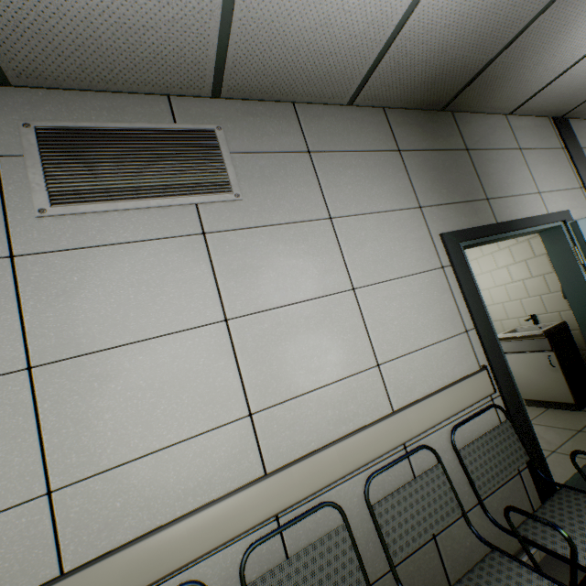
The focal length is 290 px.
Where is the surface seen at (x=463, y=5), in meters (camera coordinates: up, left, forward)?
(1.64, -0.98, 1.68)

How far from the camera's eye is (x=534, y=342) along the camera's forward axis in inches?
142

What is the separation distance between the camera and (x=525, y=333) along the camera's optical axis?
144 inches

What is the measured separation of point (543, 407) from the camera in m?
3.71

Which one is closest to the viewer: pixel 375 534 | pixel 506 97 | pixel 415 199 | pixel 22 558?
pixel 22 558

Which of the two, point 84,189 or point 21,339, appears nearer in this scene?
point 21,339

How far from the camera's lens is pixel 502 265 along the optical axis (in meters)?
4.21

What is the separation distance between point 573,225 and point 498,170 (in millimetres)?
954

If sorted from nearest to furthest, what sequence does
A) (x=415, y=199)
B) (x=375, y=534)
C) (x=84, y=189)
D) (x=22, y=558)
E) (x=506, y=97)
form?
(x=22, y=558)
(x=84, y=189)
(x=375, y=534)
(x=415, y=199)
(x=506, y=97)

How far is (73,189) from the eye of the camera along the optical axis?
1.39m

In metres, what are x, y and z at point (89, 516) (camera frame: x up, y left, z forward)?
(-0.88, 0.80, 1.15)

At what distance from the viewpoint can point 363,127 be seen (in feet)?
7.30

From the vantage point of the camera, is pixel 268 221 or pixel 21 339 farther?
pixel 268 221

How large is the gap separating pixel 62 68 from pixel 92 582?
2186mm

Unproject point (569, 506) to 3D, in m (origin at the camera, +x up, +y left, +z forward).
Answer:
(-1.16, -1.50, 1.59)

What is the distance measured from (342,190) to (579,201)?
2951 mm

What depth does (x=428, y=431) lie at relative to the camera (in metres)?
1.79

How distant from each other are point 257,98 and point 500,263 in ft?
13.3

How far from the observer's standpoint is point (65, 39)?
1.29 m

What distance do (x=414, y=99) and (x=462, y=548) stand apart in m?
3.09

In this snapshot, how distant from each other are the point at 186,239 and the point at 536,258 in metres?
4.37

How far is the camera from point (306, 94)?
198 cm
